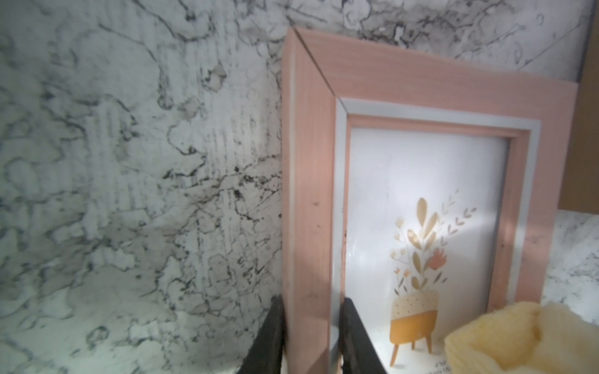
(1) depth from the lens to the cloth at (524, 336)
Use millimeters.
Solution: It's 96 mm away.
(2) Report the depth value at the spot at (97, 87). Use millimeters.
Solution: About 65 mm from the camera.
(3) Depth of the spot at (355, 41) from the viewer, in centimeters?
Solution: Approximately 7.3 cm.
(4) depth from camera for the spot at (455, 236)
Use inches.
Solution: It's roughly 4.0 in from the lens.
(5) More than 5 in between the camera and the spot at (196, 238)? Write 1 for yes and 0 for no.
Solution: 0
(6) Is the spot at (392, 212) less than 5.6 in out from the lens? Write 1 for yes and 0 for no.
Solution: 1
